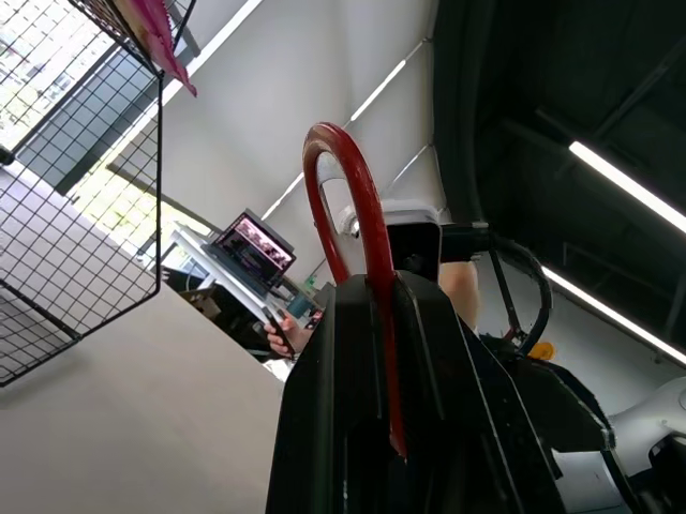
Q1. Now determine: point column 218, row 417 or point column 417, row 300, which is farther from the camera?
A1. point column 218, row 417

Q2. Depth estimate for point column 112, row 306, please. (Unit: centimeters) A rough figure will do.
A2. 42

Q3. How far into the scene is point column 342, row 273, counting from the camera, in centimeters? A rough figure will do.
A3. 17

